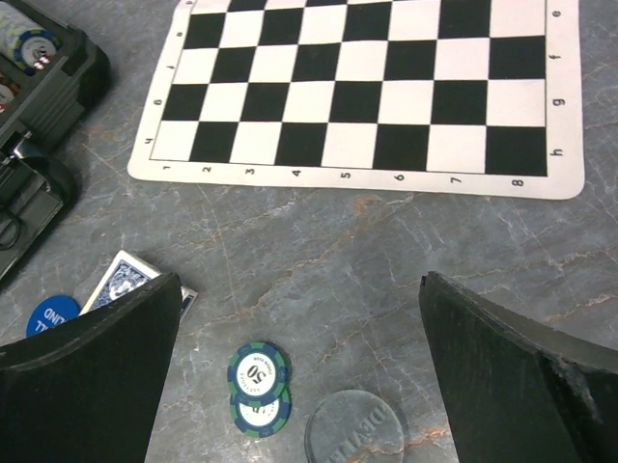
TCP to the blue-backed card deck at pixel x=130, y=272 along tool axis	84mm
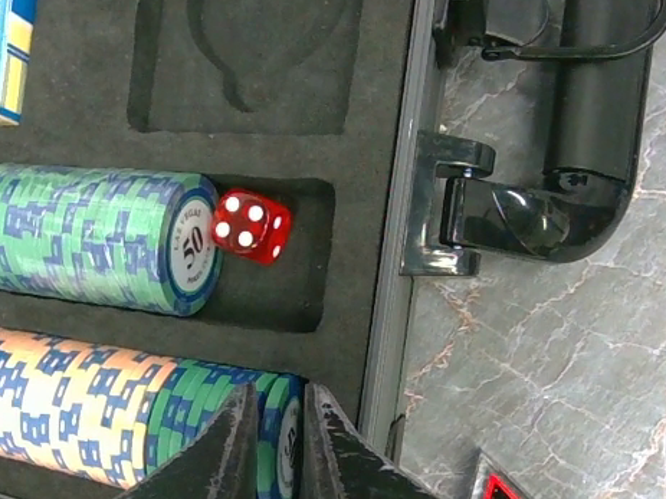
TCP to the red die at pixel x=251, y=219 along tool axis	52mm
